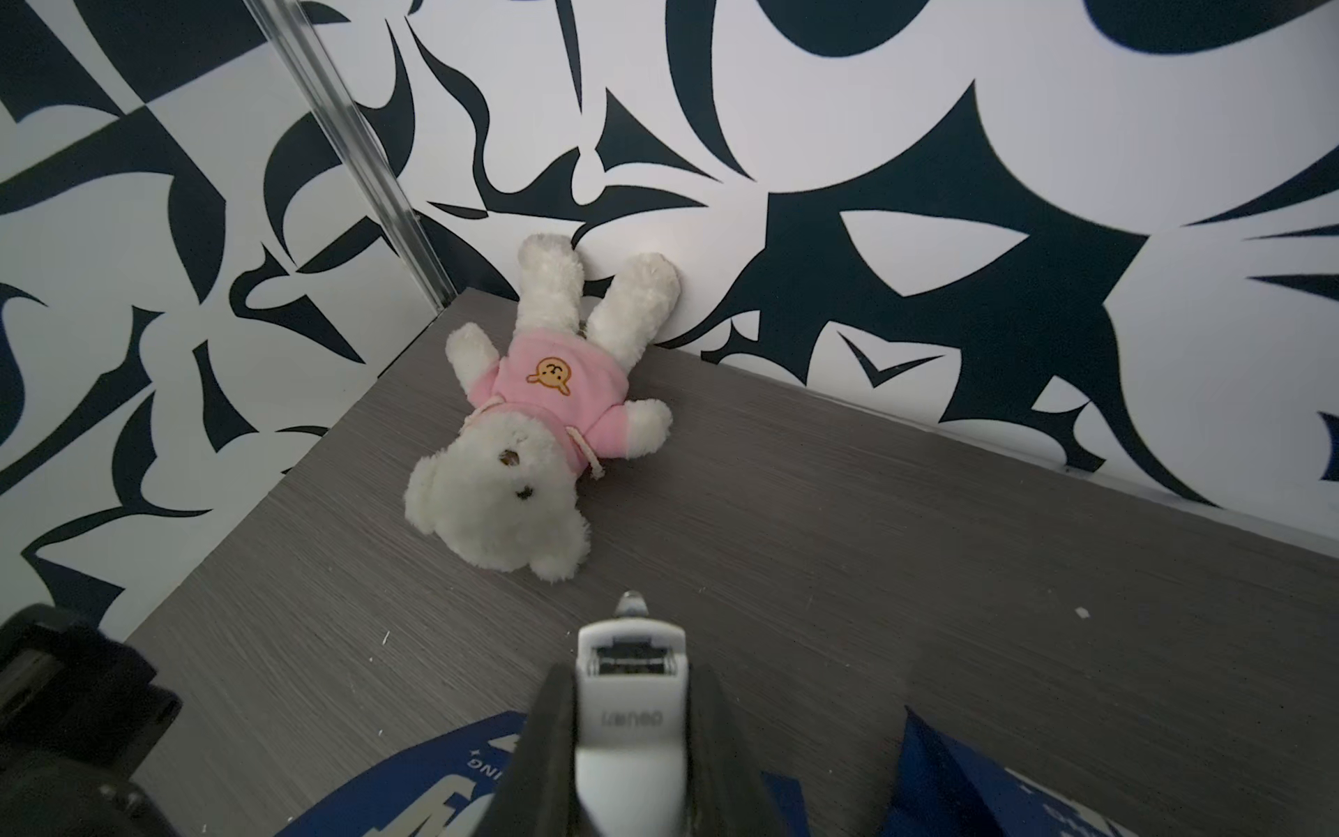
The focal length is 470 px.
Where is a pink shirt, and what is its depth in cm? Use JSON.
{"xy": [575, 384], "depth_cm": 41.4}
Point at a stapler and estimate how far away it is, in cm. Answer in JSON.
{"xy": [629, 691], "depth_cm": 7.9}
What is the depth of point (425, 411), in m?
0.548
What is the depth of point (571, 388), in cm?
41.2
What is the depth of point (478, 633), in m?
0.391
